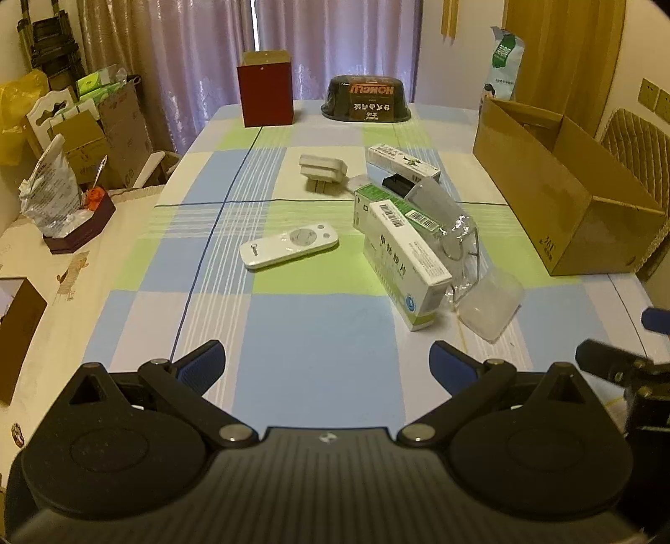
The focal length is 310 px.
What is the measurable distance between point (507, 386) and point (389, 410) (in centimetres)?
18.9

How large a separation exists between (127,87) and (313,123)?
0.998 meters

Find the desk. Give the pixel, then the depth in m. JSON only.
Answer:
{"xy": [293, 327], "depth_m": 0.301}

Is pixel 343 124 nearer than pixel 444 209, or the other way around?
pixel 444 209

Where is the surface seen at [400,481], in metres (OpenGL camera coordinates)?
(0.013, -0.038, -0.045)

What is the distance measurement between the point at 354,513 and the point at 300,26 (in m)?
1.696

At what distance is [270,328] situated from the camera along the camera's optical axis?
30.0 cm

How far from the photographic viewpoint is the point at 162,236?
395 mm

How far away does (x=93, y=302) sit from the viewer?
632 mm

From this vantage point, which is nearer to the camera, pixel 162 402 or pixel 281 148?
pixel 162 402

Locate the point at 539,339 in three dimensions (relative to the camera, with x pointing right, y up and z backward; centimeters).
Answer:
(23.3, -7.9, -28.0)

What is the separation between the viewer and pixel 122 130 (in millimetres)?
959

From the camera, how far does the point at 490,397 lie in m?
0.069

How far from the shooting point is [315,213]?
1.381 ft

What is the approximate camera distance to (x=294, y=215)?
1.375 feet

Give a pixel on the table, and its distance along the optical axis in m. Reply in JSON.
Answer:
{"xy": [318, 335], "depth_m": 0.295}

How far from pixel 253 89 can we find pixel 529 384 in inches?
26.00

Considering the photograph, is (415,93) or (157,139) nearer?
(415,93)

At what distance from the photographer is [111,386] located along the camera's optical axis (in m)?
0.066
